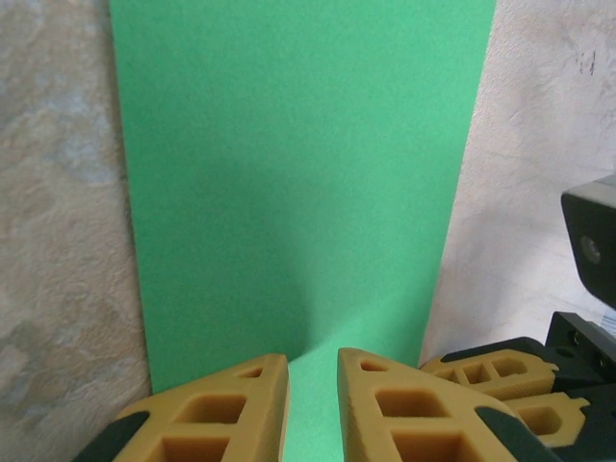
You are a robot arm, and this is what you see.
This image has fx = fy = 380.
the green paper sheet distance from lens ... 77 mm.
